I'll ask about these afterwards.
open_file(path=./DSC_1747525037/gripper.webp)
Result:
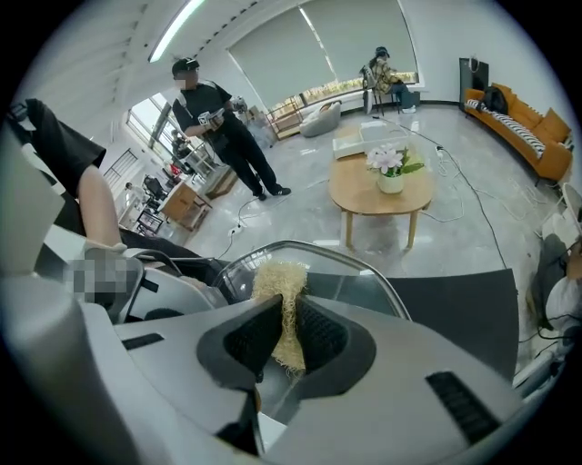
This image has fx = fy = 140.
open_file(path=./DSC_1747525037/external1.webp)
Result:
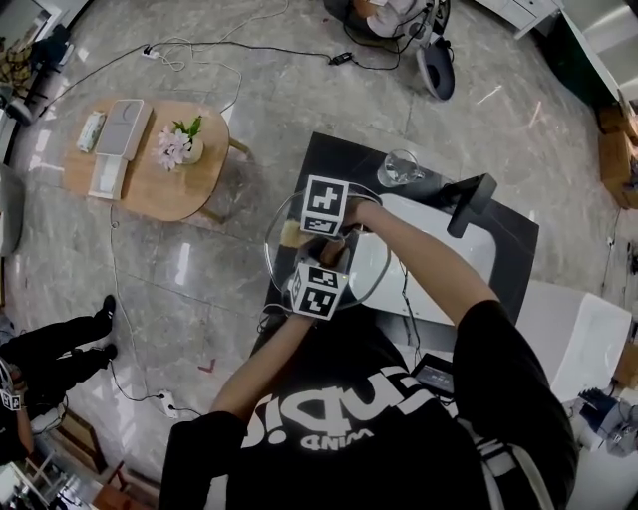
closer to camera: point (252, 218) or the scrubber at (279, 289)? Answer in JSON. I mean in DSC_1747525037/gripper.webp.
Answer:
{"estimate": "scrubber at (279, 289)"}
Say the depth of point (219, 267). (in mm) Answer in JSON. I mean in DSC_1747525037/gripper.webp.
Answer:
{"estimate_mm": 251}
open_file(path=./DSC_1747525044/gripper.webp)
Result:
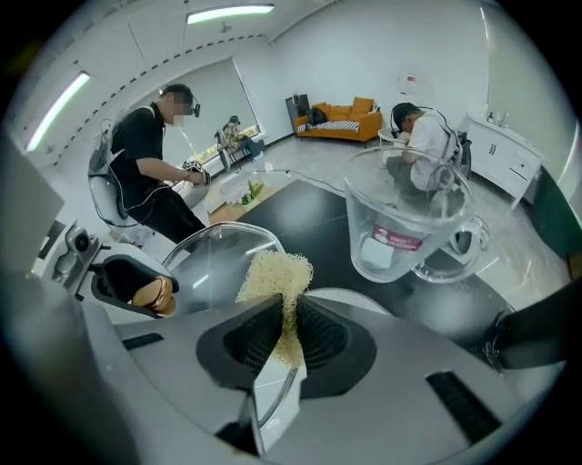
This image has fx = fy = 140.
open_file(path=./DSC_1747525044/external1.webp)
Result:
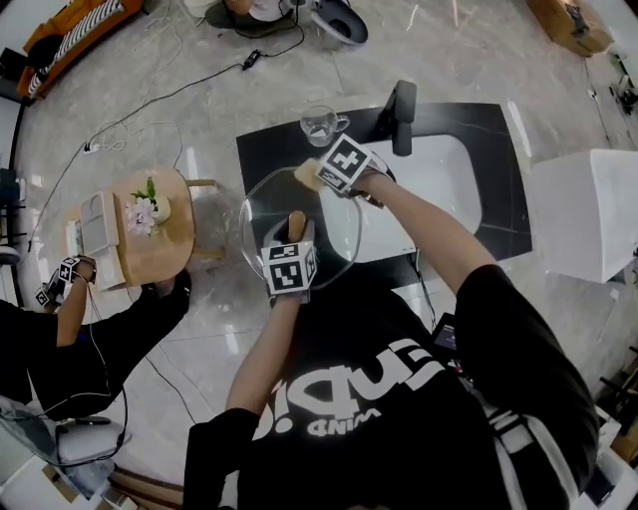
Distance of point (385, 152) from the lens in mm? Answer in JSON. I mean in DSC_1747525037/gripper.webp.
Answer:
{"estimate_mm": 399}
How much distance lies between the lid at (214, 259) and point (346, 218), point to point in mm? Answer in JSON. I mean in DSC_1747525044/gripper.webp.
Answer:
{"estimate_mm": 209}
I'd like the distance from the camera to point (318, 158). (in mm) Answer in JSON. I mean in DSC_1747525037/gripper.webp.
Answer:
{"estimate_mm": 1797}
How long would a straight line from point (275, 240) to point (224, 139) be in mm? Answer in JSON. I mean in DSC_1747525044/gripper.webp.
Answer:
{"estimate_mm": 3191}
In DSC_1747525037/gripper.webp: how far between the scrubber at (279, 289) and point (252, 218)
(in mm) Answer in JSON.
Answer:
{"estimate_mm": 1628}
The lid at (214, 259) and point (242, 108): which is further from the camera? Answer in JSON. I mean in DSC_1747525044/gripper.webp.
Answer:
{"estimate": "point (242, 108)"}
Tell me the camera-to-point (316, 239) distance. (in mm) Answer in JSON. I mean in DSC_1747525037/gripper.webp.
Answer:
{"estimate_mm": 1099}
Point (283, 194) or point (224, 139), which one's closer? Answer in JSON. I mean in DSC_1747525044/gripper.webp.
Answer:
{"estimate": "point (283, 194)"}
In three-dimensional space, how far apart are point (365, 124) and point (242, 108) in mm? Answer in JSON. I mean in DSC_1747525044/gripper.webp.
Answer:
{"estimate_mm": 2887}
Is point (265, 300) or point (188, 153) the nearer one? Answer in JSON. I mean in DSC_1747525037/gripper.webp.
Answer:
{"estimate": "point (265, 300)"}
